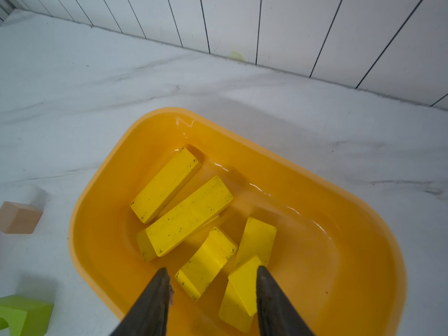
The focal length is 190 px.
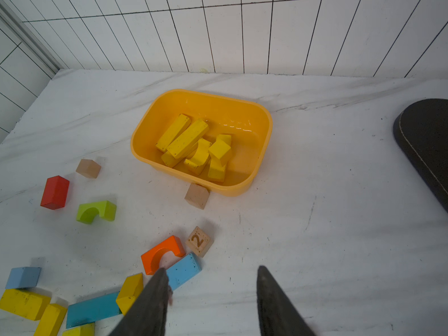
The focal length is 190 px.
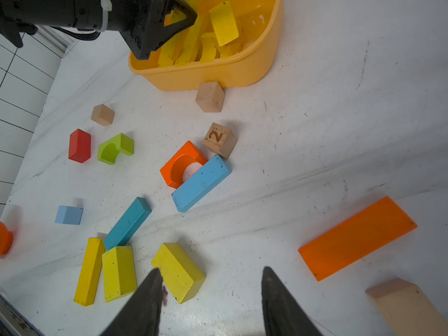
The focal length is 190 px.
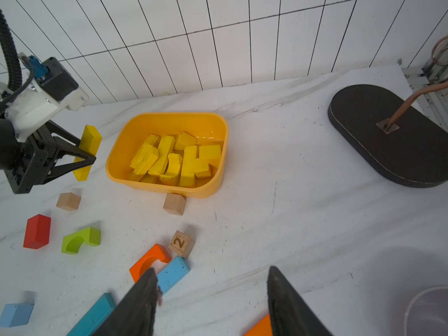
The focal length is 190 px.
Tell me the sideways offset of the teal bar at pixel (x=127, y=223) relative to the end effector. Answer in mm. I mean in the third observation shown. left: 130
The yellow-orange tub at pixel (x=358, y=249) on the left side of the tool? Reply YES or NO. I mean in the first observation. NO
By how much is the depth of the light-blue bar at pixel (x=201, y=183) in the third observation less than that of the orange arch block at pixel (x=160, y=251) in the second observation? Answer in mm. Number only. 54
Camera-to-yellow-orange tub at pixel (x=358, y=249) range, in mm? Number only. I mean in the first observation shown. 155
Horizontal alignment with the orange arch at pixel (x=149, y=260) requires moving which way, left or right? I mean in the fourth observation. left
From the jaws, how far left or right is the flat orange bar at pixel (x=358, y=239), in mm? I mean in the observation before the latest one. right: 130
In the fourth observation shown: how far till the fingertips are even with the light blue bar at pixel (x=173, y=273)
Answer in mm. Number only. 147
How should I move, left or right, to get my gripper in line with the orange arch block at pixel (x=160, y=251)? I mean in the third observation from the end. left
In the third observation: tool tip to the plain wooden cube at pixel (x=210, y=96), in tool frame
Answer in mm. left: 2 / up: 54 / forward: 220
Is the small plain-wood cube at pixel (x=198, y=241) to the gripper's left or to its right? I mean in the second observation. left
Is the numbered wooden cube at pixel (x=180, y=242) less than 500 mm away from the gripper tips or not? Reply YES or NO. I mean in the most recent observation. YES
